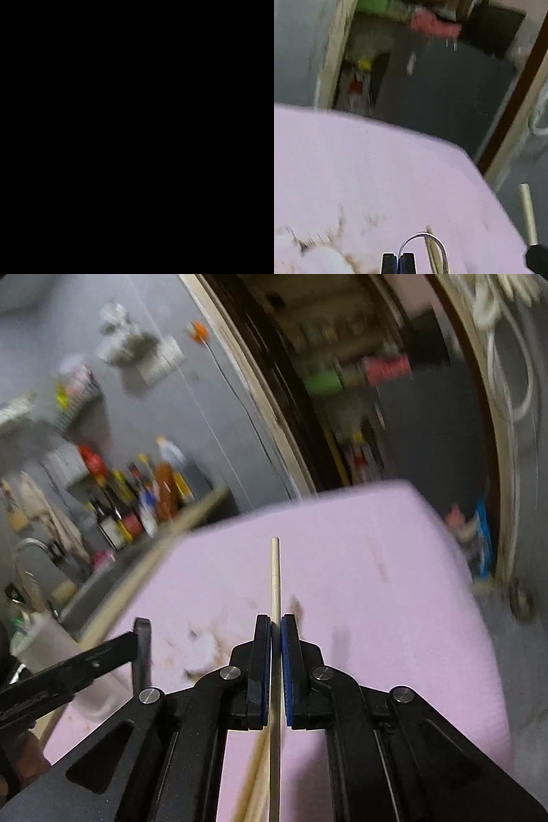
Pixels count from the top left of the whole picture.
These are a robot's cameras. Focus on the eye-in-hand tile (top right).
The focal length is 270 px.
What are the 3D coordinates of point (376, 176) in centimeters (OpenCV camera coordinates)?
(-4.1, 4.8, 32.0)

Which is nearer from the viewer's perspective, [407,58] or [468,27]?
[407,58]

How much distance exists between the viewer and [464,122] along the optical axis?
4.412ft

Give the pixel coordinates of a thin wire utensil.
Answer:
[445,269]

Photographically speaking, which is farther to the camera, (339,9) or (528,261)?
(339,9)

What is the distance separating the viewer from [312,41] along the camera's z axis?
682 mm

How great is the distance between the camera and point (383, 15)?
181.4 centimetres

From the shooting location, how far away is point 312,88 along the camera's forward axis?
0.749 m

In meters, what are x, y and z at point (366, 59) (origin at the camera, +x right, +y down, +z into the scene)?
(-0.325, -0.591, 1.946)

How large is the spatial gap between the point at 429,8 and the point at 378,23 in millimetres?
392

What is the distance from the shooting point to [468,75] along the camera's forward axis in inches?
48.11

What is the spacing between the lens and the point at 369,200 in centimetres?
27.9

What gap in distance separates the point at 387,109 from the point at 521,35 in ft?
2.697

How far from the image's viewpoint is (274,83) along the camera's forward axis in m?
0.704

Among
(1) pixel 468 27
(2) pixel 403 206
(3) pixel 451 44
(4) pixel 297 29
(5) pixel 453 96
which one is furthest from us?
(1) pixel 468 27

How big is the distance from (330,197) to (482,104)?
1.168 meters

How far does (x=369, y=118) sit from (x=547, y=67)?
124.1 cm

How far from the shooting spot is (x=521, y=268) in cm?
25.8
